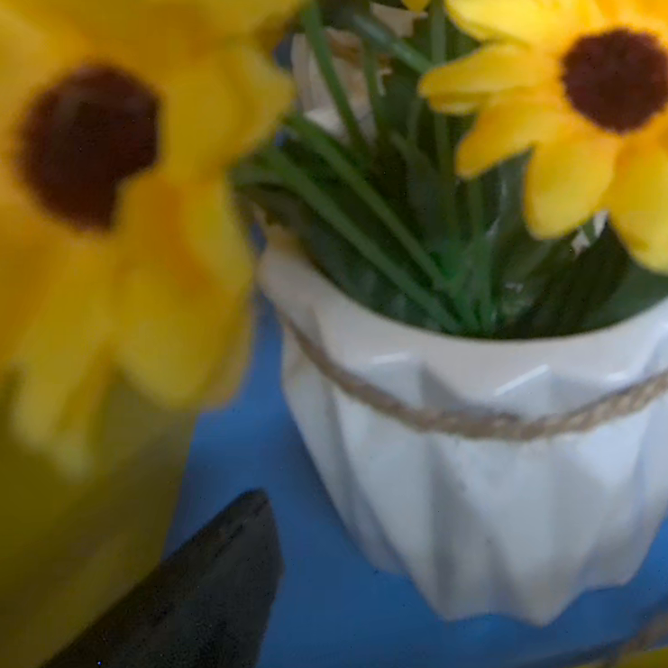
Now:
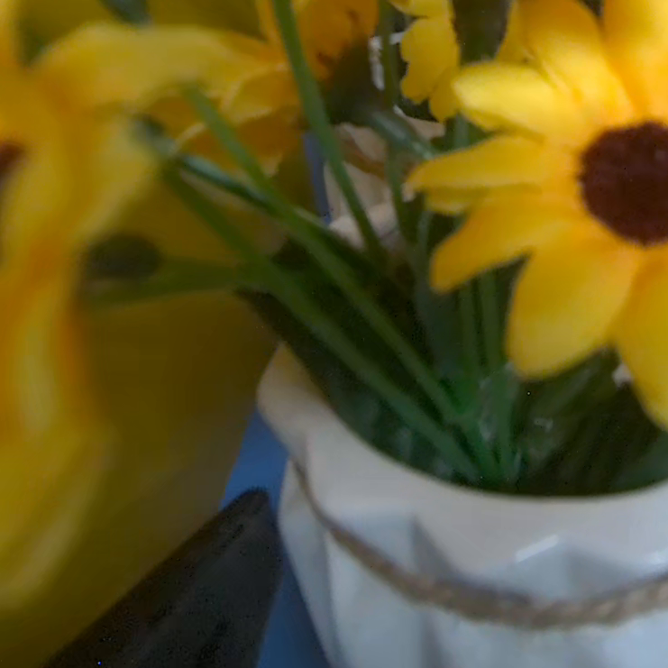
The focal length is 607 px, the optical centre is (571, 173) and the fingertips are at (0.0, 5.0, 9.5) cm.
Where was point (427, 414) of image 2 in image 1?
[418, 283]
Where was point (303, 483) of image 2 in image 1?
[309, 349]
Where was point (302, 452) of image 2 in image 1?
[310, 322]
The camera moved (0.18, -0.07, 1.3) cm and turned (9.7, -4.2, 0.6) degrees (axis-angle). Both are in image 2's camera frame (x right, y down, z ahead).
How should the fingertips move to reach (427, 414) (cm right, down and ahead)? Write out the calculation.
Same point in image 1: (418, 283)
Lens distortion: small, but non-square pixels can throw off triangulation
Depth by eye ≈ 8.2 cm
Right of the camera ≈ -1.9 cm
Down from the camera ≈ 3.1 cm
From the fingertips = (right, down, depth) - fingertips = (-1.9, 3.1, 8.2) - (0.0, 5.0, 9.5) = (-1.9, -1.9, -1.3) cm
If I closed now, would that point be between the fingertips? no
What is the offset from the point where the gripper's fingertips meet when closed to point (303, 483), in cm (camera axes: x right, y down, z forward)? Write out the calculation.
Same point in image 1: (309, 349)
Lens distortion: small, but non-square pixels can throw off triangulation
Depth by eye ≈ 8.0 cm
Right of the camera ≈ -3.6 cm
Down from the camera ≈ 3.9 cm
From the fingertips = (right, down, depth) - fingertips = (-3.6, 3.9, 8.0) - (0.0, 5.0, 9.5) = (-3.6, -1.1, -1.5) cm
If I closed now, would that point be between the fingertips? maybe
